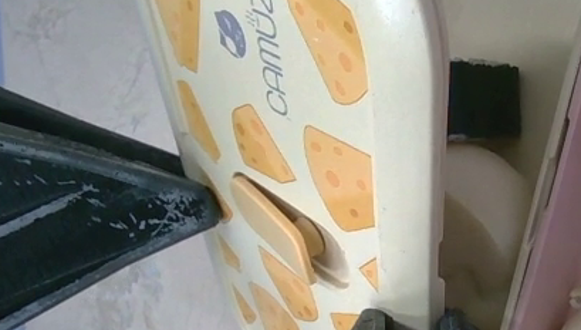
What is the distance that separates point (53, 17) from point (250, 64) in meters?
0.383

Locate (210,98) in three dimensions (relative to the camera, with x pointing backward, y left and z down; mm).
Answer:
(-155, 18, -15)

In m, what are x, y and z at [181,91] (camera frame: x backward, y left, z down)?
(-0.165, 0.026, -0.018)

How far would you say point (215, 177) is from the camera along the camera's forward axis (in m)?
0.174

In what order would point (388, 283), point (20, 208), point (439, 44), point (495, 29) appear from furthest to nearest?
point (495, 29) → point (20, 208) → point (388, 283) → point (439, 44)

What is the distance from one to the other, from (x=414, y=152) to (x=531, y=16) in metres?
0.110

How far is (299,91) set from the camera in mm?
124

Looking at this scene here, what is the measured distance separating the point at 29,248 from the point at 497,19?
155 mm

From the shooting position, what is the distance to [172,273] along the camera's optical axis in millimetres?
389

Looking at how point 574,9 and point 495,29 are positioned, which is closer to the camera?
point 574,9

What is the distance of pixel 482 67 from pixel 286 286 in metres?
0.088

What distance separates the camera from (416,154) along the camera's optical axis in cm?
11.0

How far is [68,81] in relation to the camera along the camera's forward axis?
1.541 ft

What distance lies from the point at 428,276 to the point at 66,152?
3.77 inches

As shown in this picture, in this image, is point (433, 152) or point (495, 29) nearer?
point (433, 152)

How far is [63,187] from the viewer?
16.9 centimetres

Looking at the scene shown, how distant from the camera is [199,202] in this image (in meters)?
0.177

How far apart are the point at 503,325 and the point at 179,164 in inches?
4.17

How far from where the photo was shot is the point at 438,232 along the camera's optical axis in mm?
119

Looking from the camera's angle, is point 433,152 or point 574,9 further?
point 574,9

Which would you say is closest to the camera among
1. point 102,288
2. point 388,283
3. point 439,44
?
point 439,44

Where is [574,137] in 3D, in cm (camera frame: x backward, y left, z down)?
(-13.7, -6.7, -0.7)

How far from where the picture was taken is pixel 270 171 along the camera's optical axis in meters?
0.148
